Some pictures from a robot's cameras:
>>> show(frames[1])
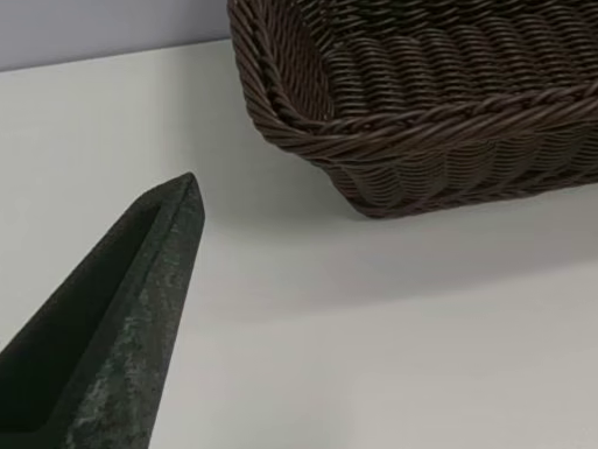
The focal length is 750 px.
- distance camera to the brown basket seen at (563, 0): 451 mm
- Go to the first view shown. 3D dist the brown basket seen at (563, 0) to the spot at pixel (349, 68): 144 mm
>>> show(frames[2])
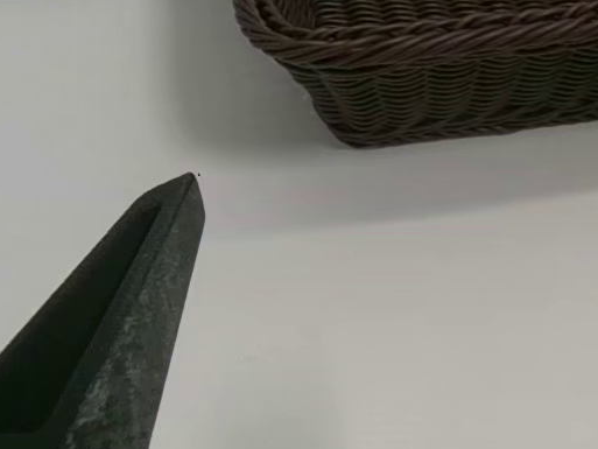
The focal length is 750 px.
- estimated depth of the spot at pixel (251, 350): 340 mm
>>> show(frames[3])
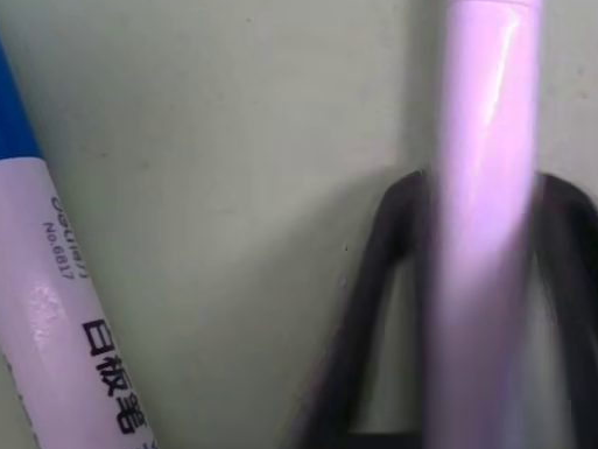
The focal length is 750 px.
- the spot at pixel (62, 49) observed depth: 144 mm
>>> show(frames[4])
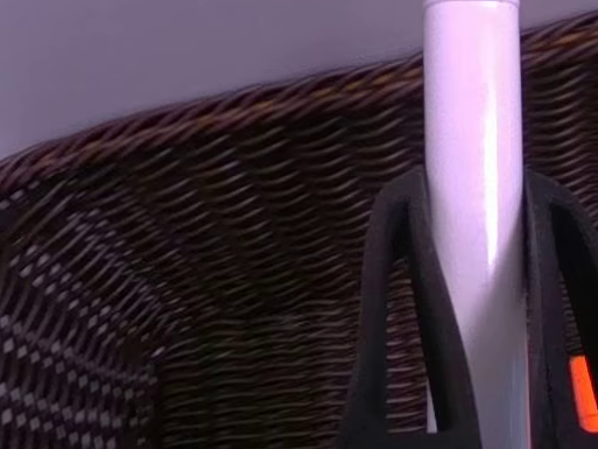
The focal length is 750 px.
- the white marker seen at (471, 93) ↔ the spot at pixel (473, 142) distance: 8 mm
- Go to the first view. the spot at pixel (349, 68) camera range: 444 mm
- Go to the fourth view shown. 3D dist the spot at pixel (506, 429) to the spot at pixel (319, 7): 170 mm
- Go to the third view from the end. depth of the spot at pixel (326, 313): 345 mm
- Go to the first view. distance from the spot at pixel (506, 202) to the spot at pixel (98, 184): 226 mm
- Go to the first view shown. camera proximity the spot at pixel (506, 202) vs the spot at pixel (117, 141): the spot at pixel (506, 202)
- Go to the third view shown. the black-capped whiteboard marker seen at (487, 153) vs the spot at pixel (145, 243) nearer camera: the black-capped whiteboard marker seen at (487, 153)
